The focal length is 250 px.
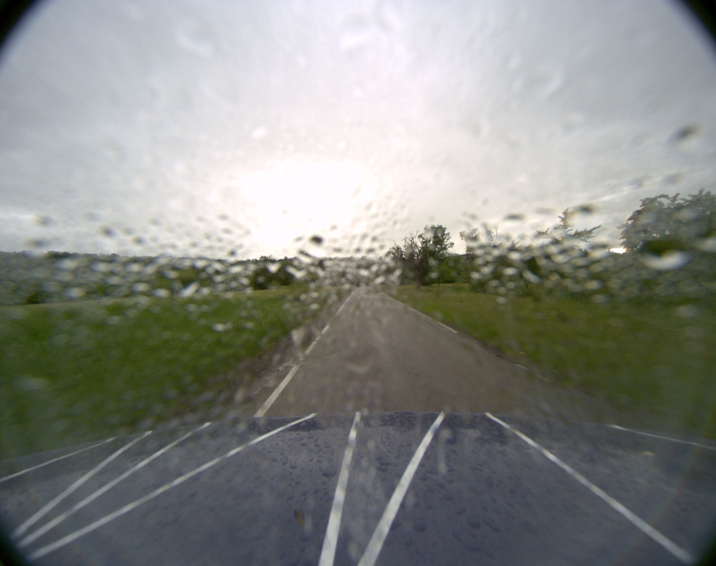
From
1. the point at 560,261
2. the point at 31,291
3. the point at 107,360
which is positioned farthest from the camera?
the point at 31,291

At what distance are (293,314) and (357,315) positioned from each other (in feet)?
12.5

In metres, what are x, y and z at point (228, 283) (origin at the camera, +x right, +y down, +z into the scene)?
(-39.04, -0.72, 74.97)

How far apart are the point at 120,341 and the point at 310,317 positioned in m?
6.86

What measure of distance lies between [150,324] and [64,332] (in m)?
2.16

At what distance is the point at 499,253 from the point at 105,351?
3120cm

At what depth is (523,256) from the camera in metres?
28.7

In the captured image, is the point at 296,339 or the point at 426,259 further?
the point at 426,259

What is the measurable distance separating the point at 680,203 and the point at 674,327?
1992 centimetres

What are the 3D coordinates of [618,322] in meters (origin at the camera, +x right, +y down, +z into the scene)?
(10.22, 1.44, 9.92)

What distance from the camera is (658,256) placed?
20.5 meters

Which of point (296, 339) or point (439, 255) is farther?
point (439, 255)

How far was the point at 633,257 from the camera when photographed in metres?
21.6

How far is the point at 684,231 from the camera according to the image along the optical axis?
1878 cm

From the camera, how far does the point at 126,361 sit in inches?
176

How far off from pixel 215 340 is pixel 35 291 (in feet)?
308

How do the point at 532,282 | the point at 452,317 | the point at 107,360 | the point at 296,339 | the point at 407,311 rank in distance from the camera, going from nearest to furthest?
1. the point at 107,360
2. the point at 296,339
3. the point at 452,317
4. the point at 407,311
5. the point at 532,282

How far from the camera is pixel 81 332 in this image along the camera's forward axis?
7.40 m

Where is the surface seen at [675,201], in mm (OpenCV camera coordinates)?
(26392, -7003, 20971)

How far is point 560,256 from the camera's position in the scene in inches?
1060

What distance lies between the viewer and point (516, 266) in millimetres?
30991

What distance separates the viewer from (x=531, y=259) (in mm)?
27751

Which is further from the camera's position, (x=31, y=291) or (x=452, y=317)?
(x=31, y=291)
